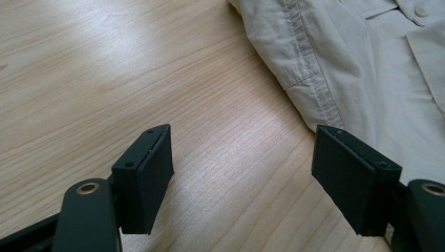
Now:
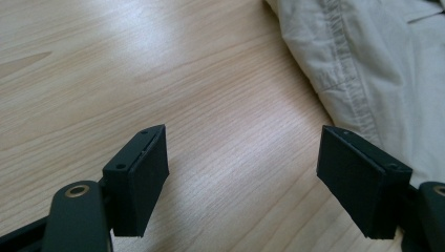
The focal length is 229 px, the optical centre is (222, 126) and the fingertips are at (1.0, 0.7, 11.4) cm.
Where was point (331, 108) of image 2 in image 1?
[298, 104]
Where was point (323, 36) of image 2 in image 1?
[285, 34]
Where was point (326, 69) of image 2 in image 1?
[291, 66]
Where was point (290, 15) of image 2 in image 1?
[253, 15]
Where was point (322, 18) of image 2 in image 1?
[283, 16]
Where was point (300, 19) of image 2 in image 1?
[263, 19]
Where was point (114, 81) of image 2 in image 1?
[79, 91]
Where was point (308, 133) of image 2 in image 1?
[278, 131]
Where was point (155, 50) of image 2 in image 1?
[121, 58]
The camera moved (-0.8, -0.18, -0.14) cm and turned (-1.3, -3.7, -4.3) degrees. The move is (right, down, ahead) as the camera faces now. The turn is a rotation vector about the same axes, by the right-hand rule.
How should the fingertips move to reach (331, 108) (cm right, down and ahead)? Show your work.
Same point in image 1: (298, 104)
Lens distortion: small
Without the rotation = (298, 104) rotated by (1.3, 3.7, 4.3) degrees = (317, 105)
Parallax in x = 317 - 331 = -14 px
Pixels from centre = 317 - 222 = 95 px
Depth = (focal length * move right - pixels from centre * move ahead) / parallax = (229 * (-0.8) - 95 * (-0.14)) / (-14) = (-183.2 - (-13.3)) / (-14) = -169.9 / (-14) = 12.1 cm
Right of the camera = (x - centre x) * depth / focal length = (331 - 222) * 12.1 / 229 = 5.8 cm
Down from the camera = (y - centre y) * depth / focal length = (108 - 126) * 12.1 / 229 = -1.0 cm
From the fingertips = (right, down, depth) - fingertips = (5.8, -1.0, 12.1) - (1.0, 0.7, 11.4) = (4.8, -1.7, 0.7) cm
Between the fingers? maybe
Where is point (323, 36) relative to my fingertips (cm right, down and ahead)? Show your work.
Same point in image 1: (285, 34)
Lens distortion: small
Without the rotation = (285, 34) rotated by (1.3, 3.7, 4.3) degrees = (309, 32)
Parallax in x = 309 - 323 = -14 px
Pixels from centre = 309 - 222 = 87 px
Depth = (focal length * move right - pixels from centre * move ahead) / parallax = (229 * (-0.8) - 87 * (-0.14)) / (-14) = (-183.2 - (-12.18)) / (-14) = -171.02 / (-14) = 12.2 cm
Right of the camera = (x - centre x) * depth / focal length = (323 - 222) * 12.2 / 229 = 5.4 cm
Down from the camera = (y - centre y) * depth / focal length = (36 - 126) * 12.2 / 229 = -4.8 cm
From the fingertips = (right, down, depth) - fingertips = (5.4, -4.8, 12.2) - (1.0, 0.7, 11.4) = (4.4, -5.5, 0.8) cm
Between the fingers? no
